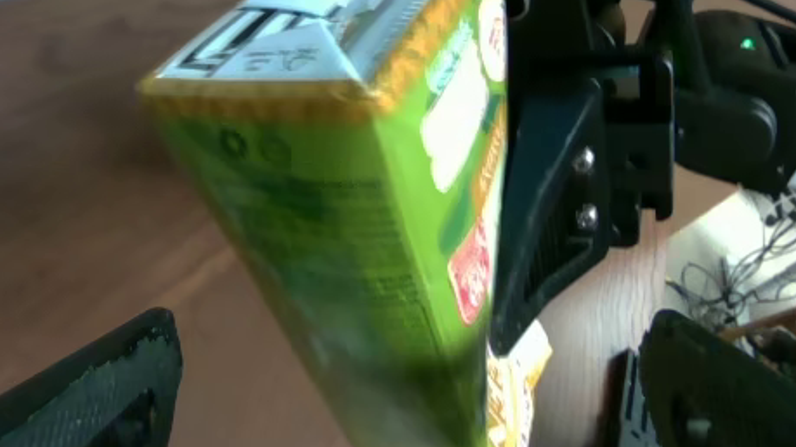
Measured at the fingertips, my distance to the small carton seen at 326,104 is 2.1 inches.
